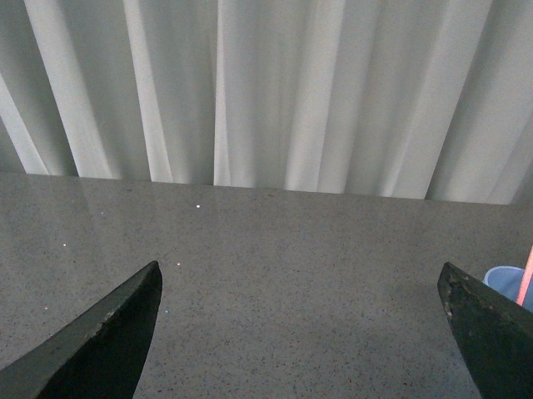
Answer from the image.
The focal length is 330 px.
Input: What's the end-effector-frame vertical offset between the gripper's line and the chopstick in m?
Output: Go 0.156 metres down.
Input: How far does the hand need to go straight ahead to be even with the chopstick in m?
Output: About 0.158 metres along the axis.
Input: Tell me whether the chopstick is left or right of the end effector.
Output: Looks like right.
